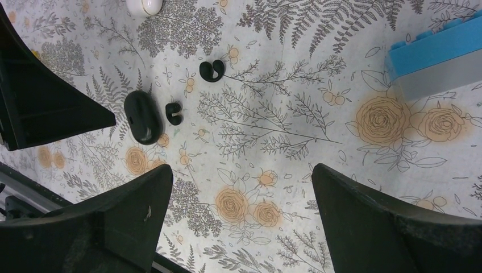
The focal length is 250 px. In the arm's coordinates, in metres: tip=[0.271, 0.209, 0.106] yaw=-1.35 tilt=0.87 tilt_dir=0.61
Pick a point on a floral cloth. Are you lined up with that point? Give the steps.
Floral cloth: pixel (302, 108)
Where the gripper would land if it went straight down: (286, 148)
Gap right in the picture ≈ 0.015 m
Gap up in the picture ≈ 0.040 m
Picture right, in the arm's axes = (cos(yaw), sin(yaw)) = (cos(-1.35), sin(-1.35)) = (0.219, -0.976)
Picture up, in the arm's axes = (-sin(yaw), cos(yaw)) = (0.976, 0.219)
Move = gap right · picture right + gap up · picture up = 0.015 · (0.219, -0.976) + 0.040 · (0.976, 0.219) = (0.042, -0.006) m
Target = tip + move = (0.271, 0.209) + (0.042, -0.006) = (0.313, 0.203) m
Length of the move = √(0.042² + (-0.006)²) = 0.042 m
Lined up (within 0.02 m)? 0.042 ≥ 0.02, so no
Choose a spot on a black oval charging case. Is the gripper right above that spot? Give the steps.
Black oval charging case: pixel (139, 104)
Where the gripper would land if it went straight down: (286, 148)
Gap right in the picture ≈ -0.170 m
Gap up in the picture ≈ 0.047 m
Picture right, in the arm's axes = (cos(yaw), sin(yaw)) = (cos(-1.35), sin(-1.35)) = (0.219, -0.976)
Picture up, in the arm's axes = (-sin(yaw), cos(yaw)) = (0.976, 0.219)
Move = gap right · picture right + gap up · picture up = -0.170 · (0.219, -0.976) + 0.047 · (0.976, 0.219) = (0.009, 0.176) m
Target = tip + move = (0.271, 0.209) + (0.009, 0.176) = (0.280, 0.385) m
Length of the move = √(0.009² + 0.176²) = 0.176 m
Lined up (within 0.02 m)? 0.176 ≥ 0.02, so no
